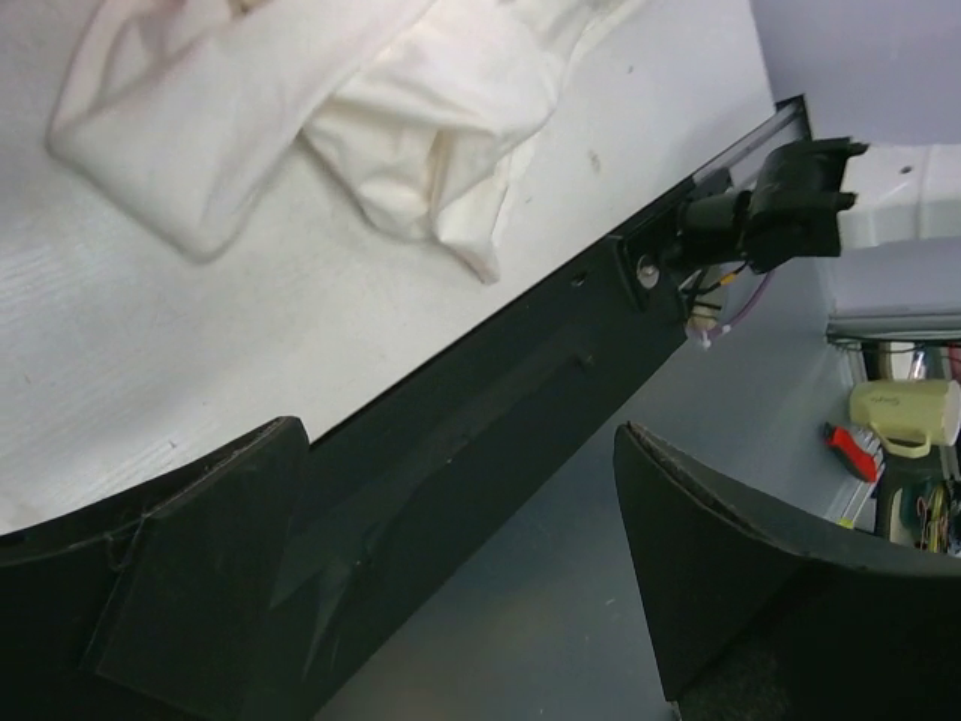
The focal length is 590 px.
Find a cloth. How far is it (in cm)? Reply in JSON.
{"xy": [418, 98], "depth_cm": 29.0}
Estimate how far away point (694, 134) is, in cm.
57.2
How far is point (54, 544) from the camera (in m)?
0.072
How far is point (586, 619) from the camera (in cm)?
48.9
